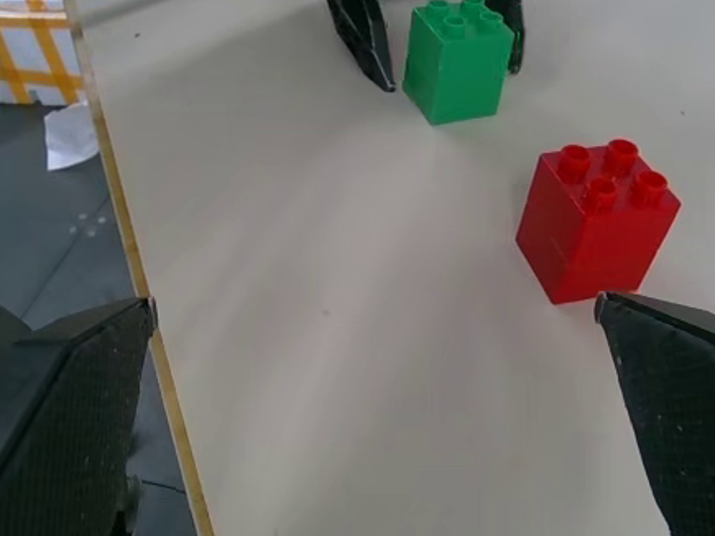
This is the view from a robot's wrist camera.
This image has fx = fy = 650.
deeper object, the spot at column 295, row 433 vs the spot at column 692, row 457: the spot at column 295, row 433
the spot at column 206, row 270 distance from lens: 21.3 cm
depth excess of the spot at column 184, row 283 over the spot at column 355, row 415: 2.9 cm
the spot at column 239, row 53/the spot at column 61, row 533 farther from lens: the spot at column 239, row 53
the spot at column 184, row 283 to the spot at column 295, row 433 dist: 6.5 cm
